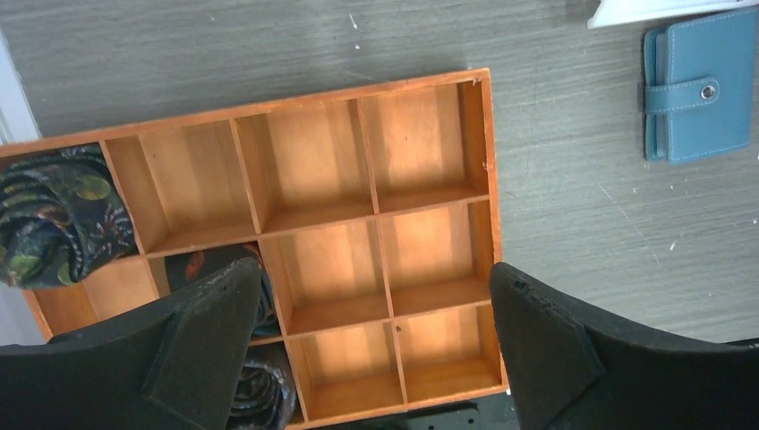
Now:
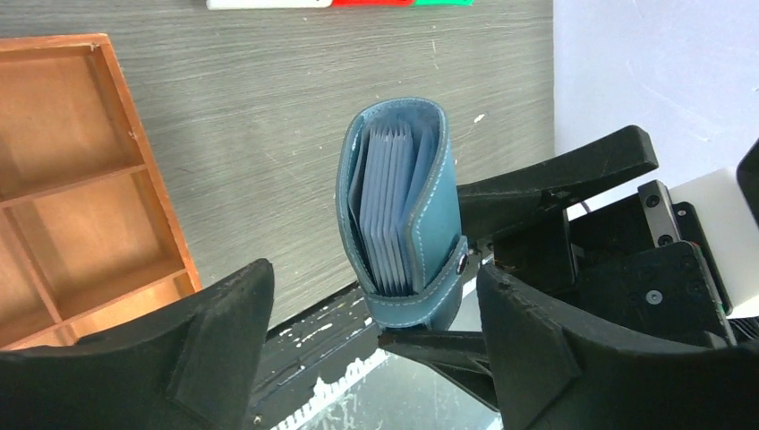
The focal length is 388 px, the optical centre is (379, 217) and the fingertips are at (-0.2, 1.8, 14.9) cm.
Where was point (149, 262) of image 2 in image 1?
[460, 277]
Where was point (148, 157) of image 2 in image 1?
[493, 188]
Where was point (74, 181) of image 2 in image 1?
[429, 201]
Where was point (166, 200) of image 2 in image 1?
[497, 230]
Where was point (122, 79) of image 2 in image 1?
[491, 112]
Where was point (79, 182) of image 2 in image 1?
[433, 204]
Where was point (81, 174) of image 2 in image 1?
[430, 188]
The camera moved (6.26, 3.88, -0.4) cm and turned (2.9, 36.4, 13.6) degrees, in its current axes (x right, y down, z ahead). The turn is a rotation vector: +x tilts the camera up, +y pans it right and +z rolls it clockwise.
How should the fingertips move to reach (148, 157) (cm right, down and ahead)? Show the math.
Match in image 1: (493, 188)
Lens distortion: small
Without the rotation = (493, 188) rotated by (-2.9, -36.4, -13.6) degrees = (232, 212)
Shift in x = 232 - 148 = 84 px
Pixels from centre = 232 - 379 = -147 px
Depth = (focal length * move right - pixels from centre * move ahead) / shift = (388 * 6.26 - (-147) * (-0.4)) / 84 = (2428.88 - 58.8) / 84 = 2370.08 / 84 = 28.2 cm
Right of the camera: about -17.0 cm
Down from the camera: about -4.4 cm
Offset = (right, down, depth) - fingertips = (-17.0, -4.4, 28.2) - (-0.2, 1.8, 14.9) = (-16.8, -6.2, 13.3) cm
Between the fingers? no
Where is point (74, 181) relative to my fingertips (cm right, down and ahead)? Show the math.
Match in image 1: (429, 201)
Lens distortion: small
Without the rotation = (429, 201) rotated by (-2.9, -36.4, -13.6) degrees = (163, 240)
Shift in x = 163 - 74 = 89 px
Pixels from centre = 163 - 379 = -216 px
Depth = (focal length * move right - pixels from centre * move ahead) / shift = (388 * 6.26 - (-216) * (-0.4)) / 89 = (2428.88 - 86.4) / 89 = 2342.48 / 89 = 26.3 cm
Right of the camera: about -20.9 cm
Down from the camera: about -2.5 cm
Offset = (right, down, depth) - fingertips = (-20.9, -2.5, 26.3) - (-0.2, 1.8, 14.9) = (-20.7, -4.3, 11.4) cm
Between the fingers? no
